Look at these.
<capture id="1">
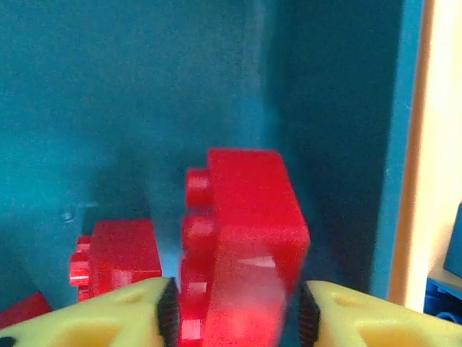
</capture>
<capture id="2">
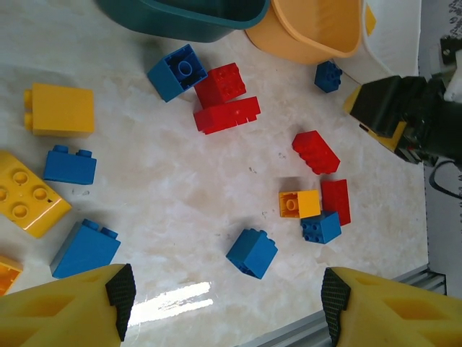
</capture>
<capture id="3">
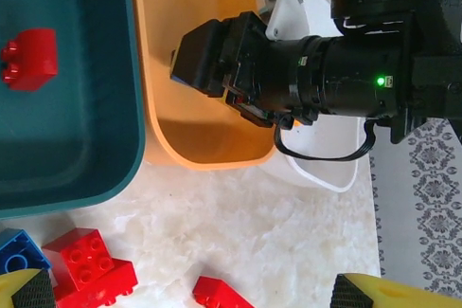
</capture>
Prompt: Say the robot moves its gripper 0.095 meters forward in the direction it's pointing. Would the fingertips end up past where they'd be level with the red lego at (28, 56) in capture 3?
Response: nope

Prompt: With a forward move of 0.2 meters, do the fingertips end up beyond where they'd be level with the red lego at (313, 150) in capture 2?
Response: nope

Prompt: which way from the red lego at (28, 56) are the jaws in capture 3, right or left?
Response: right

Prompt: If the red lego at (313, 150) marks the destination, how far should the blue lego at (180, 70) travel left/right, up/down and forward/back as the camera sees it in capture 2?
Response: 0.151 meters right, 0.061 meters down and 0.109 meters forward

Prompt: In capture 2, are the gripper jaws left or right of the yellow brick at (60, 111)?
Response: right

